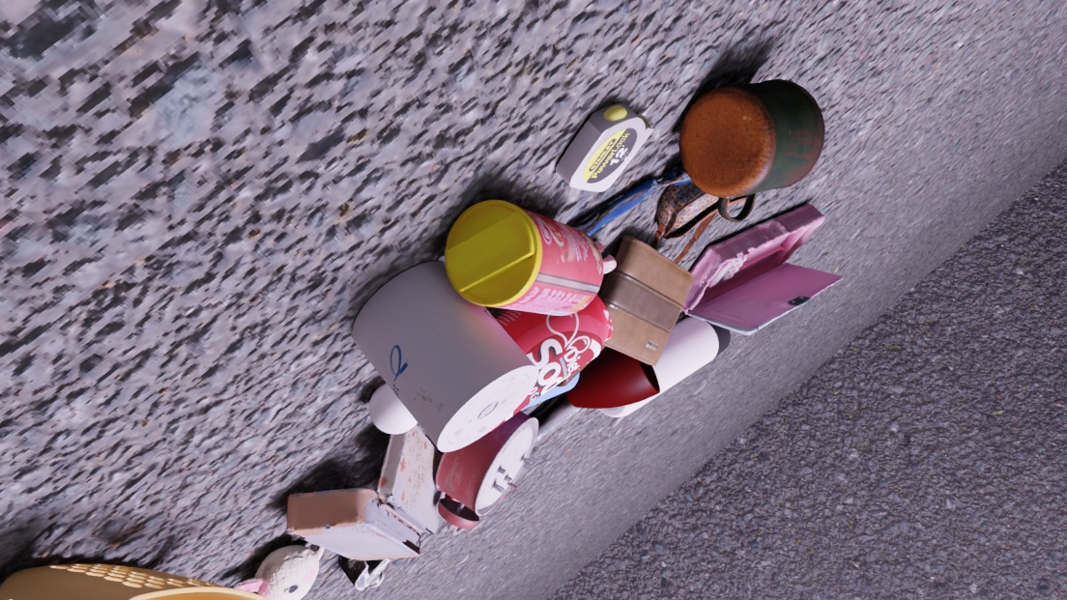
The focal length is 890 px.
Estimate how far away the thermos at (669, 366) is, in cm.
111.1
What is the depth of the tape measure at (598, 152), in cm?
60.6
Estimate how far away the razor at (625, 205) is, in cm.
70.9
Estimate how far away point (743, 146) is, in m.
0.64
